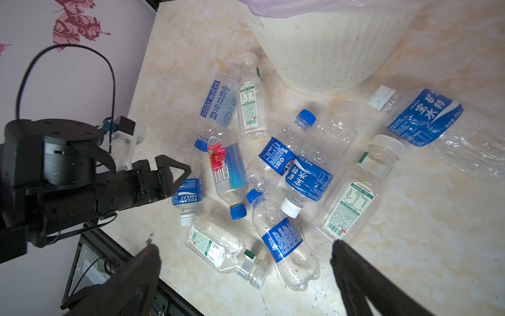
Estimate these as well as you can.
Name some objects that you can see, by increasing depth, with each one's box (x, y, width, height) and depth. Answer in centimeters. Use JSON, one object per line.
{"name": "white plastic bucket", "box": [237, 2, 181, 93], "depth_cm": 20.7}
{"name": "clear plastic bottle", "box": [312, 135, 93, 110], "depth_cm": 24.2}
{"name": "clear plastic bottle", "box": [247, 189, 73, 102], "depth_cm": 26.1}
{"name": "clear plastic bottle", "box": [281, 117, 75, 101], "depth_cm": 26.7}
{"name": "clear plastic bottle", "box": [246, 109, 70, 83], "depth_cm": 31.4}
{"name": "clear plastic bottle", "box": [185, 213, 85, 77], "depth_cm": 31.6}
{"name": "clear plastic bottle", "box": [237, 53, 34, 87], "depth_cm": 32.6}
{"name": "clear plastic bottle", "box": [208, 132, 40, 88], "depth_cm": 33.5}
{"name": "clear plastic bottle", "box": [195, 72, 44, 80], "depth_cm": 36.1}

